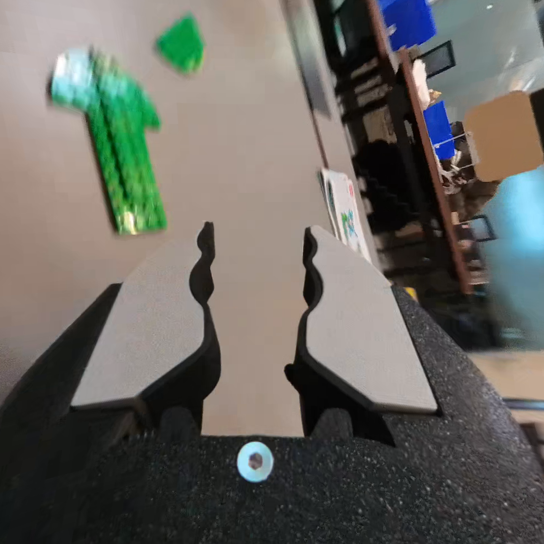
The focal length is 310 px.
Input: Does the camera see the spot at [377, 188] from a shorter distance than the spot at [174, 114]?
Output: No
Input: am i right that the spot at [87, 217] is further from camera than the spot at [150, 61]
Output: No
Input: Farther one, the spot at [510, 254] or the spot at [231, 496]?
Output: The spot at [510, 254]
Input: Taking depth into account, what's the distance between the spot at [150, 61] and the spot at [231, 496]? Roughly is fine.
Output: 24 cm
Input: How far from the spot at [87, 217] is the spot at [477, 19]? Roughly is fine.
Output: 426 cm
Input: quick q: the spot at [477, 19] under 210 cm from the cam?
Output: No
